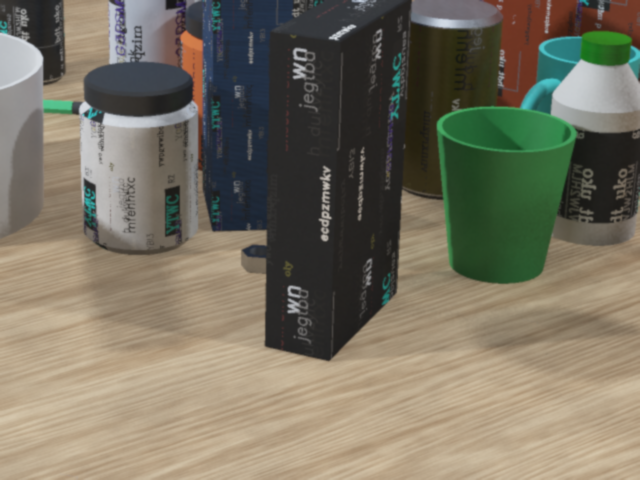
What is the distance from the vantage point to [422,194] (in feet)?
3.617

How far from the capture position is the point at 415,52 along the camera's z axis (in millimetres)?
1071

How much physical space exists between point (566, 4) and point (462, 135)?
194 millimetres

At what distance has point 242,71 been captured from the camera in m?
1.005

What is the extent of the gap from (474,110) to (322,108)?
197 mm

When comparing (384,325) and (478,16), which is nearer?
(384,325)

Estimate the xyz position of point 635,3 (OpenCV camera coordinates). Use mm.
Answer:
(211, -158, 1122)

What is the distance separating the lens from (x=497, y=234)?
3.168 ft

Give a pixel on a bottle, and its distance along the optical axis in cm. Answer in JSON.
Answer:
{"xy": [600, 144], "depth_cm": 101.4}

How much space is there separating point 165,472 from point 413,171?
38.3cm

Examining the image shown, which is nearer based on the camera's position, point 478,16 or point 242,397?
point 242,397

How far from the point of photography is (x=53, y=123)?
48.19 inches

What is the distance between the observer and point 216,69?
100.2 centimetres

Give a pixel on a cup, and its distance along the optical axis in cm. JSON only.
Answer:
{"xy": [502, 189], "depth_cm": 95.0}

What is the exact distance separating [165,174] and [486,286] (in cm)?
19.9

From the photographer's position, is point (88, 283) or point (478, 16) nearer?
point (88, 283)

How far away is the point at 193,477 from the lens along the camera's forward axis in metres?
0.771

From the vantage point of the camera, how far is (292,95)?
83.6 cm

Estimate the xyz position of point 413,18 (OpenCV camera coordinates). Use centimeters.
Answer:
(6.0, -14.1, 106.8)
